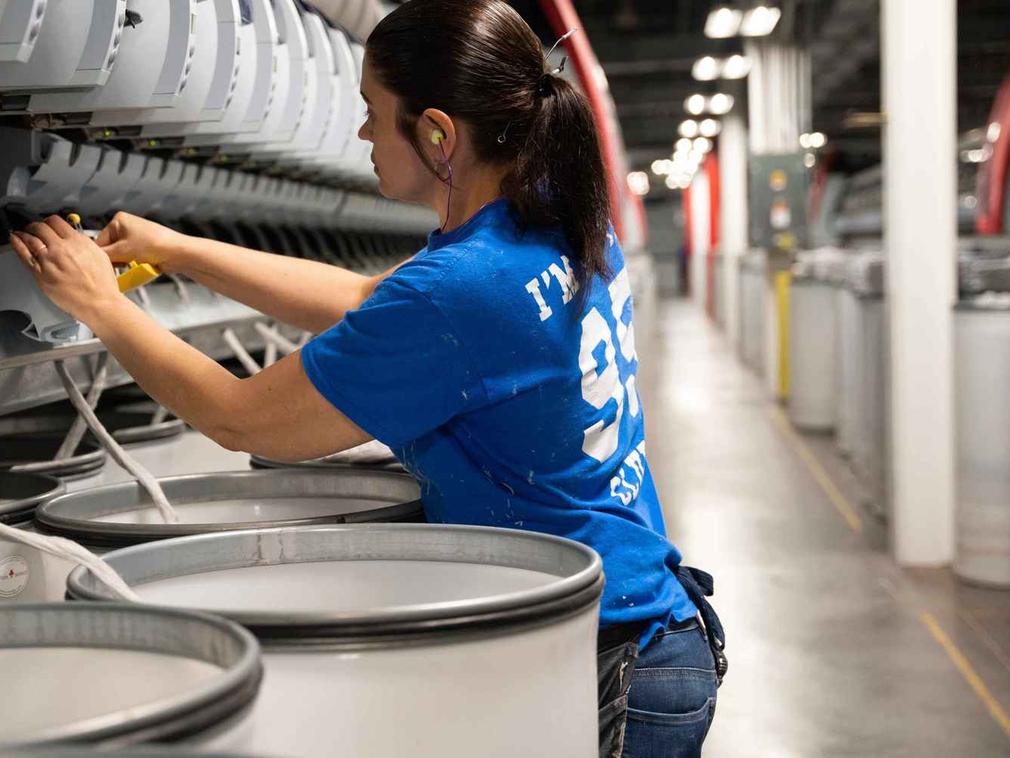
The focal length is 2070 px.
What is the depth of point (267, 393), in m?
2.291
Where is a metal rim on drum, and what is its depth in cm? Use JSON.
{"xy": [364, 548], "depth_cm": 209.5}
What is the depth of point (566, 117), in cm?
240.6
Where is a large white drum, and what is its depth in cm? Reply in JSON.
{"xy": [231, 505], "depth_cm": 249.5}
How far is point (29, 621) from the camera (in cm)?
175.0
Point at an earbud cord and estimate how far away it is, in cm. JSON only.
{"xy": [448, 189], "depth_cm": 249.2}
